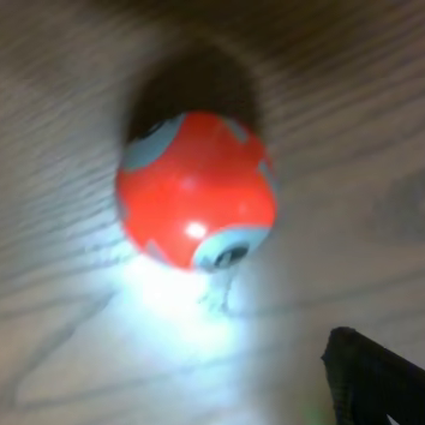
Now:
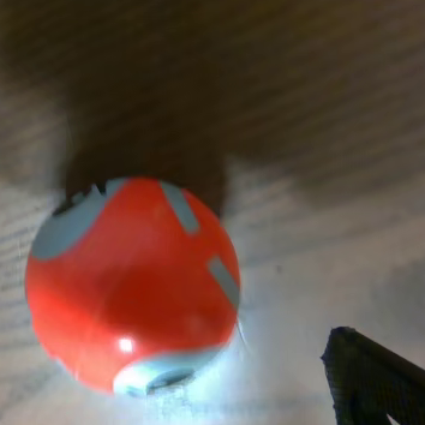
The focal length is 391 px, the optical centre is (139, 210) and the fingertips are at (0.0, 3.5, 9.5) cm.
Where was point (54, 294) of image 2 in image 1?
[144, 195]
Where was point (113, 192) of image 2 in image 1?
[180, 121]
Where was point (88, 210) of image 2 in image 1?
[166, 133]
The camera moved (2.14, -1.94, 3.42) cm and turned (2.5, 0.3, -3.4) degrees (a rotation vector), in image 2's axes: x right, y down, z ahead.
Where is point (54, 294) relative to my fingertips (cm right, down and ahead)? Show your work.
Same point in image 1: (144, 195)
Lens distortion: small
Without the rotation = (144, 195) rotated by (-2.5, -0.3, 3.4) degrees = (142, 212)
Disparity in x = 142 - 54 = 88 px
Pixels from centre = 142 - 139 = 3 px
Depth = (focal length * move right - pixels from centre * move ahead) / disparity = (391 * 2.14 - 3 * 3.42) / 88 = (836.74 - 10.26) / 88 = 826.48 / 88 = 9.4 cm
Right of the camera = (x - centre x) * depth / focal length = (54 - 139) * 9.4 / 391 = -2.0 cm
Down from the camera = (y - centre y) * depth / focal length = (294 - 210) * 9.4 / 391 = 2.0 cm
Offset = (right, down, depth) - fingertips = (-2.0, 2.0, 9.4) - (0.0, 3.5, 9.5) = (-2.0, -1.5, -0.1) cm
Would closing now pinch that exact spot? maybe
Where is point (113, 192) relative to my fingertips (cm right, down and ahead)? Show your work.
Same point in image 1: (180, 121)
Lens distortion: small
Without the rotation = (180, 121) rotated by (-2.5, -0.3, 3.4) degrees = (182, 141)
Disparity in x = 182 - 113 = 69 px
Pixels from centre = 182 - 139 = 43 px
Depth = (focal length * move right - pixels from centre * move ahead) / disparity = (391 * 2.14 - 43 * 3.42) / 69 = (836.74 - 147.06) / 69 = 689.68 / 69 = 10.0 cm
Right of the camera = (x - centre x) * depth / focal length = (113 - 139) * 10.0 / 391 = -0.7 cm
Down from the camera = (y - centre y) * depth / focal length = (192 - 210) * 10.0 / 391 = -0.5 cm
Offset = (right, down, depth) - fingertips = (-0.7, -0.5, 10.0) - (0.0, 3.5, 9.5) = (-0.7, -4.0, 0.5) cm
Would closing now pinch that exact spot? no
